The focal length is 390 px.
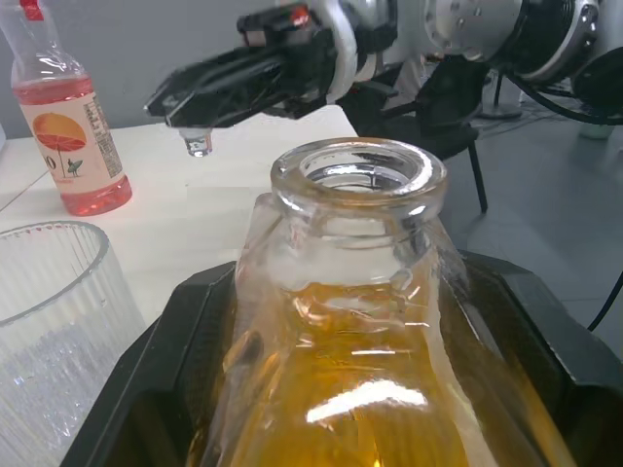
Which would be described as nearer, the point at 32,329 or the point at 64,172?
the point at 32,329

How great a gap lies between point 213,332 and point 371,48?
217 millimetres

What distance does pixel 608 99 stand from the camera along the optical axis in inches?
9.58

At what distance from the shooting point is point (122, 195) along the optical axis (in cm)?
38.4

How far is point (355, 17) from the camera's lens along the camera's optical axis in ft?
0.71

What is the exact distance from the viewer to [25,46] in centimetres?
31.3

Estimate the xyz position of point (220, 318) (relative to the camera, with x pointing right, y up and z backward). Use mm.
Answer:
(-16, -16, -71)

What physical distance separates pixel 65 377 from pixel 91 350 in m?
0.01

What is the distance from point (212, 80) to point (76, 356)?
127mm

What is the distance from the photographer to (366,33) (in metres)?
0.22

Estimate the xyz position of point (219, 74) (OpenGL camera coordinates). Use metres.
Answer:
(-0.043, 0.074, -0.182)

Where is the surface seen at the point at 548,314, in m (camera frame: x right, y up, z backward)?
(0.040, -0.014, -0.064)

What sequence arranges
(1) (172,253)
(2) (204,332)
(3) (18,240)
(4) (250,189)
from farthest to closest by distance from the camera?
(4) (250,189) > (1) (172,253) > (3) (18,240) > (2) (204,332)

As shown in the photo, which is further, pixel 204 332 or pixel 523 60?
pixel 523 60

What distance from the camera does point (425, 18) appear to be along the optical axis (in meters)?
0.24

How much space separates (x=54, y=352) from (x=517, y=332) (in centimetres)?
13.4

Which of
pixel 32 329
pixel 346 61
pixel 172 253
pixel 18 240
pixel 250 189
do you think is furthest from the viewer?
pixel 250 189

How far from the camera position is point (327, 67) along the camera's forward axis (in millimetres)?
217

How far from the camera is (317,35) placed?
0.20m

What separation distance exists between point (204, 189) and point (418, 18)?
0.838ft

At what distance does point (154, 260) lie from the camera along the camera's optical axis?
0.969ft

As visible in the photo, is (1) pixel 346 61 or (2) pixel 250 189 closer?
(1) pixel 346 61

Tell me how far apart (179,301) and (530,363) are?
6.2 centimetres
